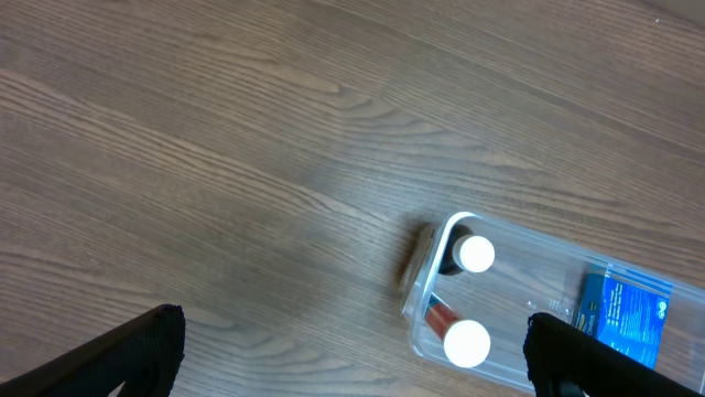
**need distance point (505, 332) to point (508, 15)
Measure in cm. Just the number.**
37.5

**Could you figure out which of point (58, 367) and point (91, 143) is farther away?**
point (91, 143)

**Is point (131, 256) more than 50 cm from where the picture was taken? Reply YES or NO.**
NO.

**Quick one: depth of point (639, 149) (cm)? Just the number.**
43.7

**How far does point (508, 15) lie from the point of view of this shot (cm)? Just the number.**
43.2

**How far is point (263, 83) from point (91, 143) (cm)? Just the number.**
19.1

**Quick check: how far is point (131, 256) from point (58, 367) (cm)? Just the number.**
35.7

